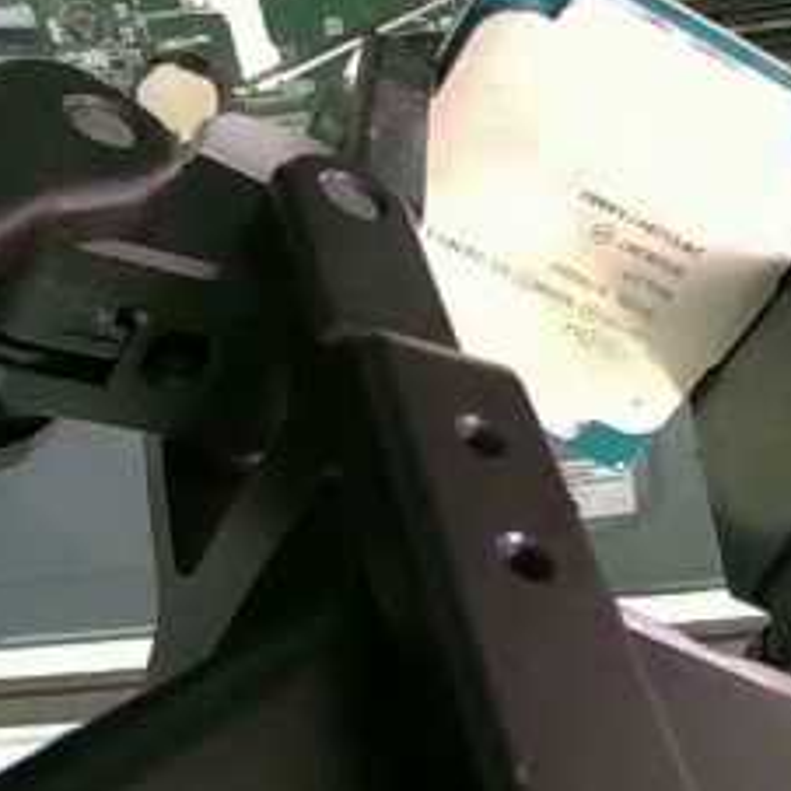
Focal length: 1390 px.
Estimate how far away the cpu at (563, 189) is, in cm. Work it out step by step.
Physical size ≈ 4.2 cm
Opposite edges: (435, 94), (748, 325)
Size in pixels = sqrt((748 - 435)^2 + (325 - 94)^2) = 389 px
Distance = focal length * physical size / size in pixels = 1390 * 4.2 / 389 = 15.0 cm
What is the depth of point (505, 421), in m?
0.089
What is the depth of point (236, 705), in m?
0.069
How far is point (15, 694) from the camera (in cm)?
24.2
